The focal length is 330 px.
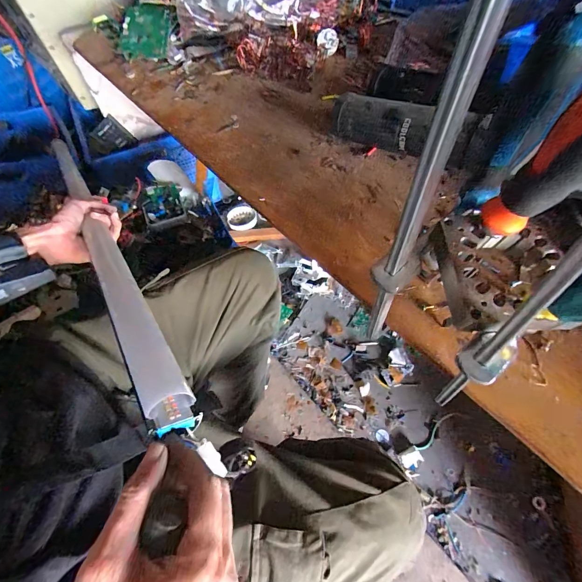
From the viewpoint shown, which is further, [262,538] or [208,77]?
[208,77]

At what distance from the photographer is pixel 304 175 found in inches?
15.91

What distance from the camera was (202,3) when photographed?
0.572m

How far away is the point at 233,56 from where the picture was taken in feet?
1.973

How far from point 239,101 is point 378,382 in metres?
0.810

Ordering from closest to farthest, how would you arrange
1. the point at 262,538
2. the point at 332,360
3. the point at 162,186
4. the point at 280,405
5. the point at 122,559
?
1. the point at 122,559
2. the point at 262,538
3. the point at 162,186
4. the point at 280,405
5. the point at 332,360

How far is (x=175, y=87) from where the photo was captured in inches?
22.33

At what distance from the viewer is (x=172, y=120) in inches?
19.84

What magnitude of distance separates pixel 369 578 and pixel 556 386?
279 mm

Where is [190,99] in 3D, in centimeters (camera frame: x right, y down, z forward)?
(-16.8, -31.8, 53.7)

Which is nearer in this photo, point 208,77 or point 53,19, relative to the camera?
point 208,77

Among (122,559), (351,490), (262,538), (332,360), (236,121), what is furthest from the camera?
(332,360)

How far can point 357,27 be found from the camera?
1.899 feet

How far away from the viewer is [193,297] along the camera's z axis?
51.3 cm

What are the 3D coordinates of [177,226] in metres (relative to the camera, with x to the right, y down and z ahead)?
(-0.272, -0.153, 0.773)

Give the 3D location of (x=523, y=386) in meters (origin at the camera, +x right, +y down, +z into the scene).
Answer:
(0.172, 0.071, 0.242)

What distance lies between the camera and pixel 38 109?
1.396 metres

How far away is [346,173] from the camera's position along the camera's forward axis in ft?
1.285

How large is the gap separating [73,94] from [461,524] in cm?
200.1

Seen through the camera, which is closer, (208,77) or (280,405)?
(208,77)

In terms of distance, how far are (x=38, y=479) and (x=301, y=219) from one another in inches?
13.77

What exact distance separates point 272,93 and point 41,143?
4.568 feet

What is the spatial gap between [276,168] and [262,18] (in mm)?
346
